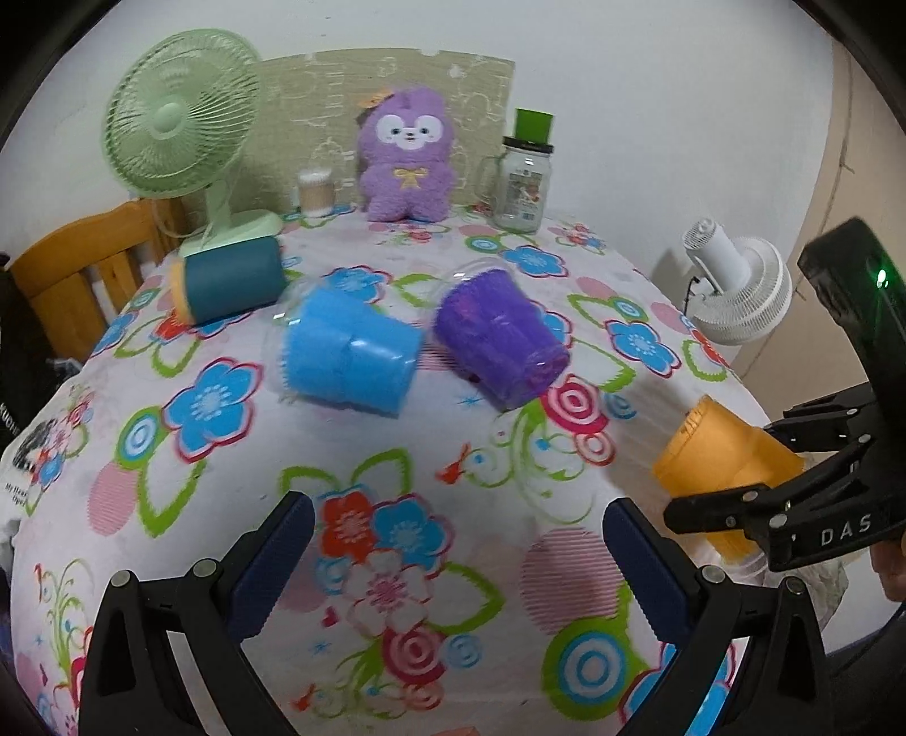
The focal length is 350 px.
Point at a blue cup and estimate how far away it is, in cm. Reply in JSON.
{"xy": [351, 354], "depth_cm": 17.7}
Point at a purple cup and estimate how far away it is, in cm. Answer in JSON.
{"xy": [499, 340], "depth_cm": 19.9}
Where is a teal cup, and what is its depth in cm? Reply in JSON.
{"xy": [230, 281], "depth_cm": 24.7}
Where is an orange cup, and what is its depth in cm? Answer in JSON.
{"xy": [719, 453], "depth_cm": 12.4}
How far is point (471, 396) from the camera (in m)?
0.233
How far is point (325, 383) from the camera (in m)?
0.183
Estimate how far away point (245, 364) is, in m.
0.234
